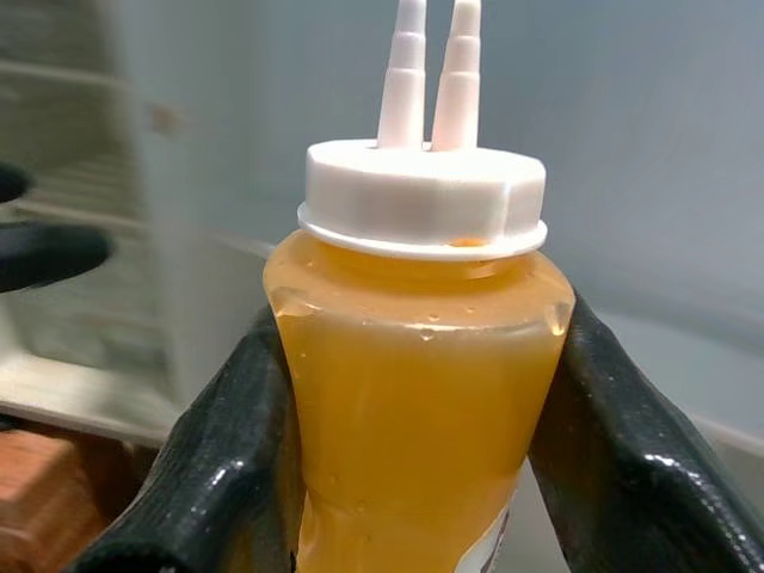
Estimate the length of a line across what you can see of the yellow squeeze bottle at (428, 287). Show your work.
Actual size ≈ 4.4 cm
Edges: (273, 306), (560, 272)
Size in the image = √((560 - 273)² + (306 - 272)²) = 289 px
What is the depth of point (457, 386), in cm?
6.1
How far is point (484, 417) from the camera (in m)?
0.064
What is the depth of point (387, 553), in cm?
7.7
